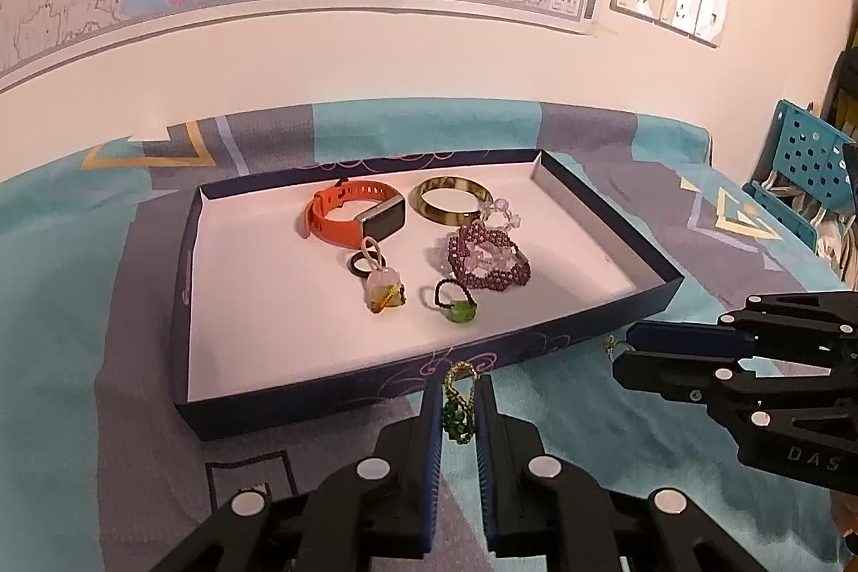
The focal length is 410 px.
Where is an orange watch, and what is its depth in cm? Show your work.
Location: (383, 220)
Edge pixels: (304, 214), (405, 214)
Size in the image = 405 − 304 = 101 px
Actual size ≈ 6.9 cm
Depth = focal length × actual size ÷ size in the image = 410 × 6.9 ÷ 101 = 28.0 cm
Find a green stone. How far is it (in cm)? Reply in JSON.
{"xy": [464, 310], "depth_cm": 22.7}
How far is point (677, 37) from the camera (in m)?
0.442
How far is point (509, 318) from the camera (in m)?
0.238
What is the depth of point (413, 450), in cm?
8.8
